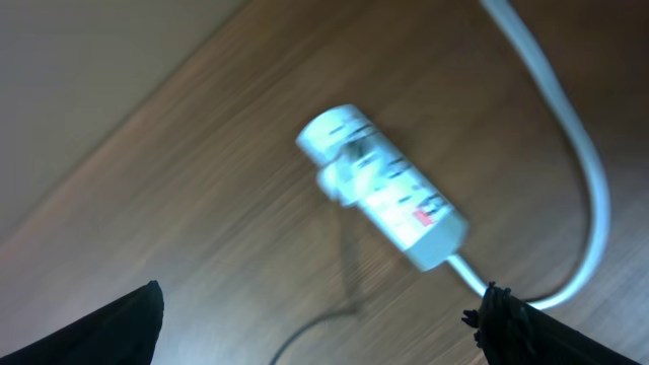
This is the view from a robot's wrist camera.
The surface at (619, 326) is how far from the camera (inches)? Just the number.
12.4

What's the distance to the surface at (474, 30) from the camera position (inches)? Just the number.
15.7

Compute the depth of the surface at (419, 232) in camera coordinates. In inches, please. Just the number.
13.3

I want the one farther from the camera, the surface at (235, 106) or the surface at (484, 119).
surface at (235, 106)

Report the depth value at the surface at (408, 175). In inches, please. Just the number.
14.0

